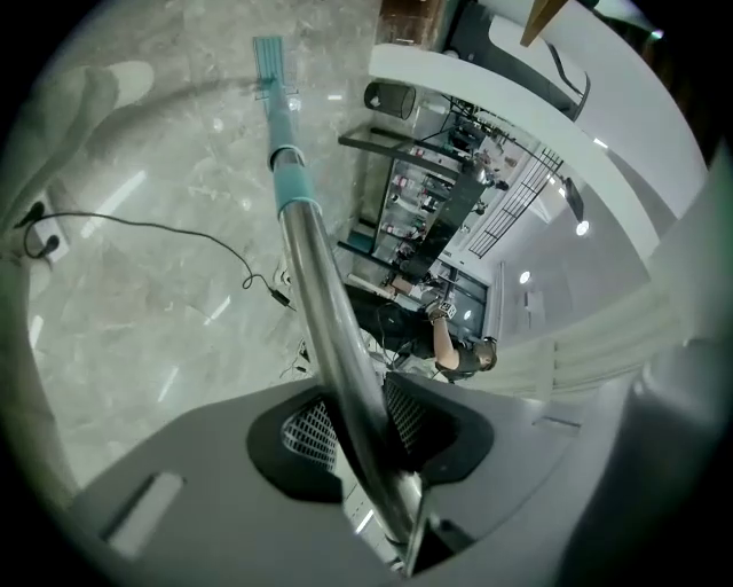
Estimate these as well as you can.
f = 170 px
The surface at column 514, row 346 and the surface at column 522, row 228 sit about 617 centimetres from each other.
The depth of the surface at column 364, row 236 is 184 centimetres.
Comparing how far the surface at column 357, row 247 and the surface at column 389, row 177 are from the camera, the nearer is the surface at column 389, row 177.
